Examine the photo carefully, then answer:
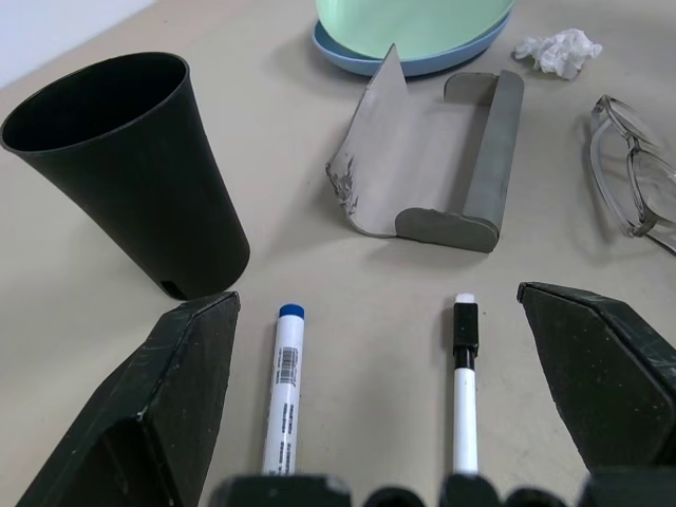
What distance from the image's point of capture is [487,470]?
15.9cm

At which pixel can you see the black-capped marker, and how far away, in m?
(462, 381), 0.173 m

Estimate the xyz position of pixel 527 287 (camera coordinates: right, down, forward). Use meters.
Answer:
(0.047, 0.008, 0.103)

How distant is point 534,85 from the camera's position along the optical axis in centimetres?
31.3

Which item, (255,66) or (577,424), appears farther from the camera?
(255,66)

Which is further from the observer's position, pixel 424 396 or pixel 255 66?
pixel 255 66

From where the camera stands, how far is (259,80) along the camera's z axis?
0.389 meters

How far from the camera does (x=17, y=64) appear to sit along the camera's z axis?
500 millimetres

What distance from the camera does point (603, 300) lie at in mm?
81

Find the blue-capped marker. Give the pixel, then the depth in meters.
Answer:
(284, 381), 0.178 meters

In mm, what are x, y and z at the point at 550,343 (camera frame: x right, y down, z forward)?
(47, 19, 91)

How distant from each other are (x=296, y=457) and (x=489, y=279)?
0.125 m

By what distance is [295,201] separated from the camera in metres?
0.272

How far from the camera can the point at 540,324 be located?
0.316 feet

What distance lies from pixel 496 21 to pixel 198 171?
0.286 m

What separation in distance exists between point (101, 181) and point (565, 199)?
0.235 meters

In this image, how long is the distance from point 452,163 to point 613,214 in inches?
3.77

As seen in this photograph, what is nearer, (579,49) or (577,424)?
(577,424)

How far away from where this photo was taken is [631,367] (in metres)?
0.066
